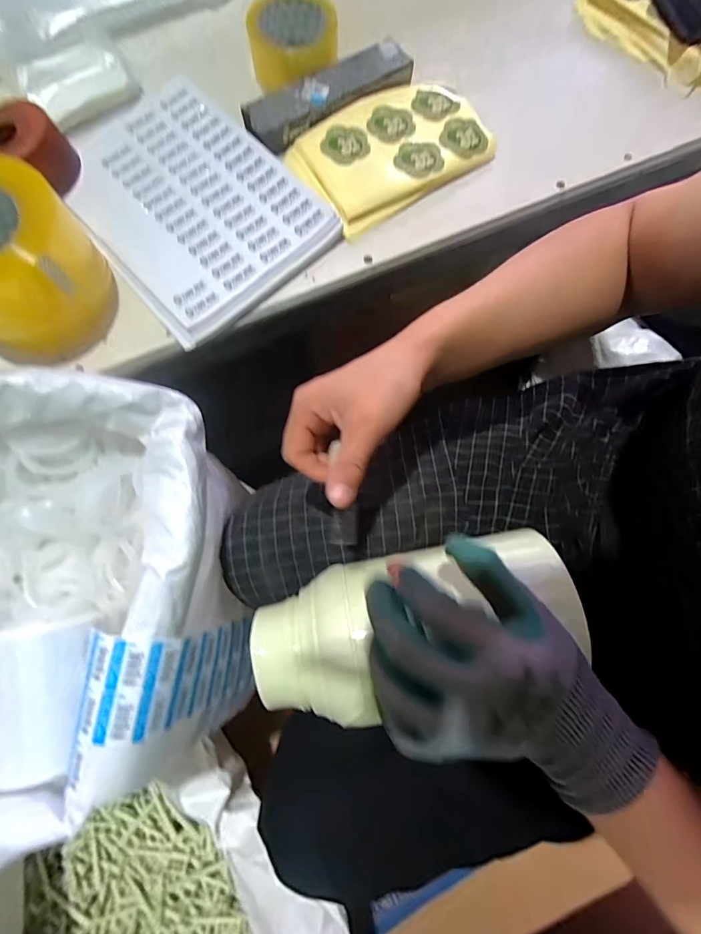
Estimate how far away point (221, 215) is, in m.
0.45
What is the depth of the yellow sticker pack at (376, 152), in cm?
47.9
